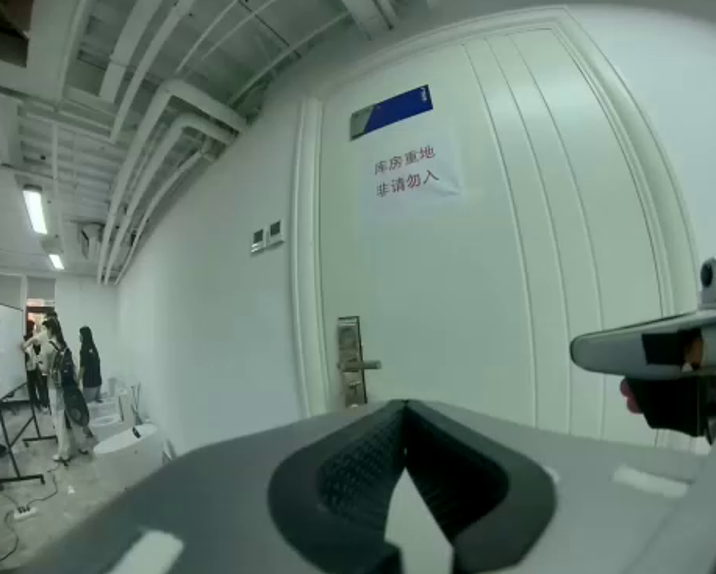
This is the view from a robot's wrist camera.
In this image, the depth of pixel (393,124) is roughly 635 mm.
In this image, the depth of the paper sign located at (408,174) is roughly 593 mm.
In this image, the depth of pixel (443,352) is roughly 513 mm.
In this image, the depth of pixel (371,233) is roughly 643 mm.
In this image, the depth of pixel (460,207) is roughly 512 mm.
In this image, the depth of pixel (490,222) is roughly 472 mm.
